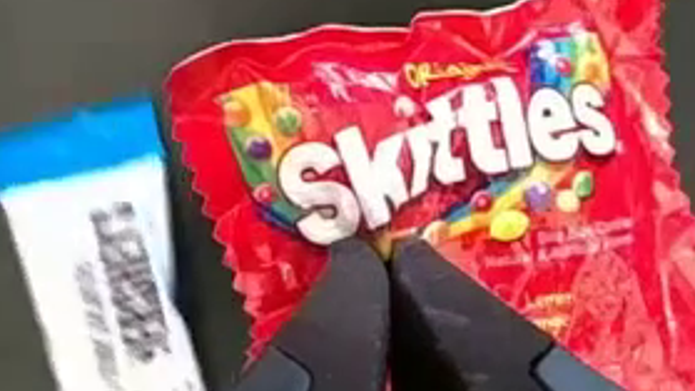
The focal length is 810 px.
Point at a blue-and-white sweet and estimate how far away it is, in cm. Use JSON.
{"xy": [93, 262], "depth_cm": 15.2}
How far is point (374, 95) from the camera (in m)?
0.11
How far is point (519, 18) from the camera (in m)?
0.12
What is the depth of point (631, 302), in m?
0.12
